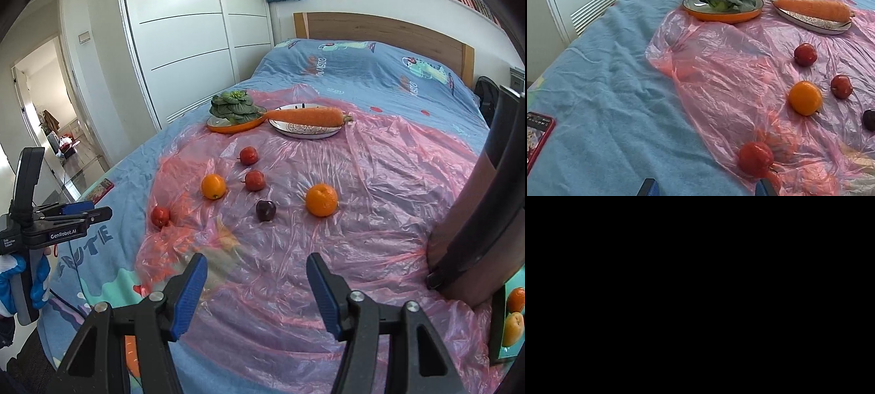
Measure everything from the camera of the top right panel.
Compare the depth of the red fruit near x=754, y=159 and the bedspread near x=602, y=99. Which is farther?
The bedspread is deeper.

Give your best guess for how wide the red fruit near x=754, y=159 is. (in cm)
Best guess: 3.4 centimetres.

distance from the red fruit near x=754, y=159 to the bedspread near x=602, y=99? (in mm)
About 214 millimetres apart.

